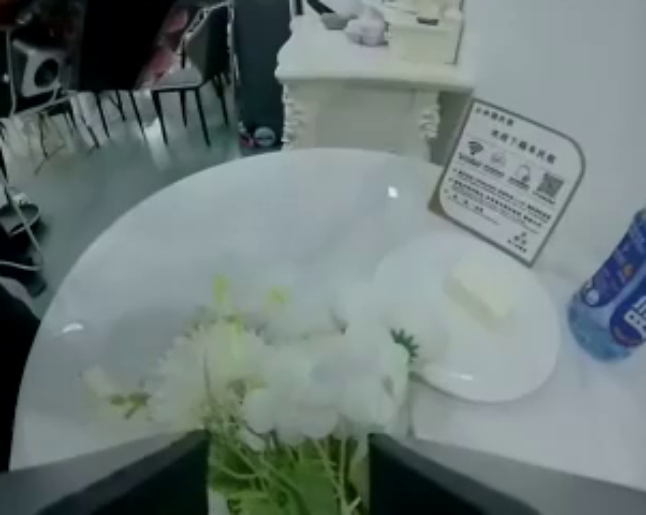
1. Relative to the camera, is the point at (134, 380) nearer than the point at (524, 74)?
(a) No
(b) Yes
(b)
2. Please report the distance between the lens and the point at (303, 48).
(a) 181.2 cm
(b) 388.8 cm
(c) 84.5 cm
(c)
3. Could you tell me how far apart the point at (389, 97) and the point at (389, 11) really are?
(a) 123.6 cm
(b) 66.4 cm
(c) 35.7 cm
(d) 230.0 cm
(c)
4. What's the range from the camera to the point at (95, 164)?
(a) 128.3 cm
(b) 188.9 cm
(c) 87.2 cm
(b)
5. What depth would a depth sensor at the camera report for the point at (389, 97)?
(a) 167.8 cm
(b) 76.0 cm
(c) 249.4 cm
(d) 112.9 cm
(b)
